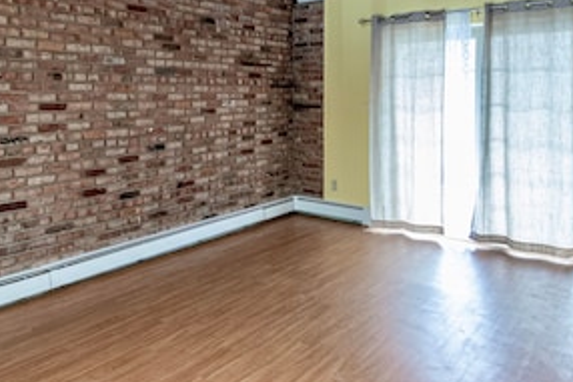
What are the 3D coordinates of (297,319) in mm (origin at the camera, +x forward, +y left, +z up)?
(3438, -47, -773)

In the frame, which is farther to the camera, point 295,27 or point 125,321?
point 295,27

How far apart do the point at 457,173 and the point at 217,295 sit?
263 centimetres

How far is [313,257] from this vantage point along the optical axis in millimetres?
4662

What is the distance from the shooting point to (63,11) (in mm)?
3530

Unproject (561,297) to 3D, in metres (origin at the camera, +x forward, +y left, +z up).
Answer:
(3.92, -1.88, -0.68)

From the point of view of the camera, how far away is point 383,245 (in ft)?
16.5

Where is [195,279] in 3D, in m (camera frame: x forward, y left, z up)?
(4.08, 0.73, -0.65)

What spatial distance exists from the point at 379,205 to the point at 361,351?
8.55ft

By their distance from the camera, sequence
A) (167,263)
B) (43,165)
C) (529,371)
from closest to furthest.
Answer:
(529,371), (43,165), (167,263)

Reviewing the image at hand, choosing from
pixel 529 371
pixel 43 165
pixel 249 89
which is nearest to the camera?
pixel 529 371

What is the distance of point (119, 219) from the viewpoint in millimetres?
4241

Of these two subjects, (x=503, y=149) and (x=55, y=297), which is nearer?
(x=55, y=297)

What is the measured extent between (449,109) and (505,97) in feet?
1.70

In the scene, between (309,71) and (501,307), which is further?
(309,71)

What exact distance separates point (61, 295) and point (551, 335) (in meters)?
3.20

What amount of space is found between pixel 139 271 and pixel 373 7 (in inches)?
138

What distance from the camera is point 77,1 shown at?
3.61 metres

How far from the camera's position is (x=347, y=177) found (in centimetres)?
582

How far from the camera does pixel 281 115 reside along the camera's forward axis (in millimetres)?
5991

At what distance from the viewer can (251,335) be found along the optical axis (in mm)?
3213

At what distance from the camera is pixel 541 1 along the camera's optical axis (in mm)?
4290

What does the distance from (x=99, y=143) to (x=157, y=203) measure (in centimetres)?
84
